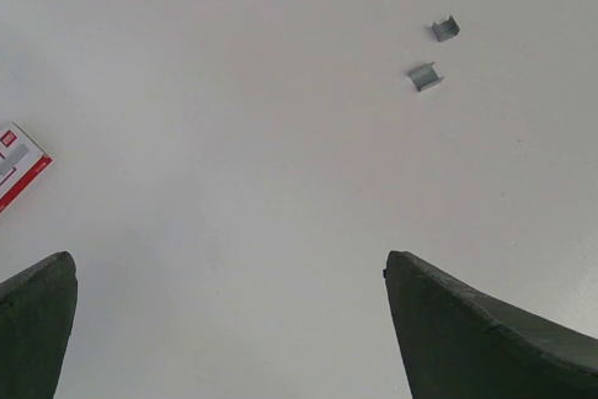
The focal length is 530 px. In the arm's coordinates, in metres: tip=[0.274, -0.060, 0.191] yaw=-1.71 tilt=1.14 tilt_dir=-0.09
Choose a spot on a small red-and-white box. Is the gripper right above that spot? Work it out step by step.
Small red-and-white box: at (10, 159)
Spot straight below the gripper: (270, 307)
Offset right in the picture ≈ -0.170 m
Offset up in the picture ≈ 0.098 m
Picture right, in the arm's axes = (cos(yaw), sin(yaw)) = (cos(-1.71), sin(-1.71)) = (-0.139, -0.990)
Picture up, in the arm's axes = (-sin(yaw), cos(yaw)) = (0.990, -0.139)
Move = offset right × picture right + offset up × picture up = -0.170 × (-0.139, -0.990) + 0.098 × (0.990, -0.139) = (0.121, 0.155) m
New position = tip + move = (0.274, -0.060) + (0.121, 0.155) = (0.395, 0.095) m
Length of the move = √(0.121² + 0.155²) = 0.197 m
Lined up (within 0.02 m)? 0.197 ≥ 0.02, so no
